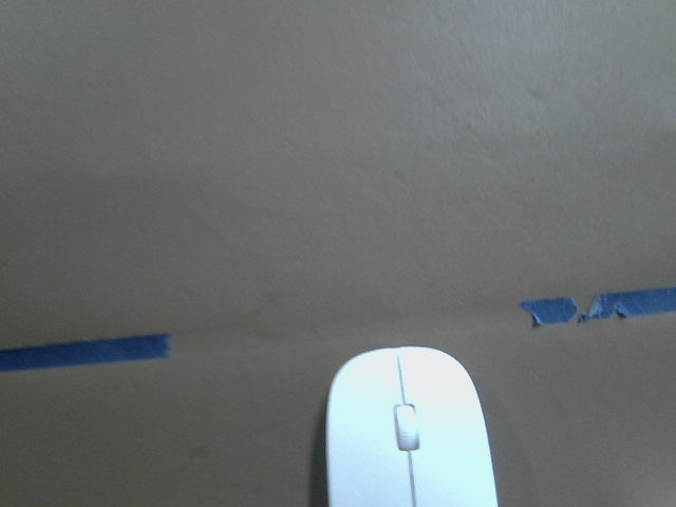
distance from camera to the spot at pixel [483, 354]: 0.194 m.
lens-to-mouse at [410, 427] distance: 0.170 m.
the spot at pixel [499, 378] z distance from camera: 0.193 m.
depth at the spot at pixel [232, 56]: 0.213 m.
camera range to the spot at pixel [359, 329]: 0.197 m.
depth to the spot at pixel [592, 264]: 0.197 m.
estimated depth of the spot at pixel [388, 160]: 0.205 m.
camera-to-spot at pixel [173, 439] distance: 0.194 m.
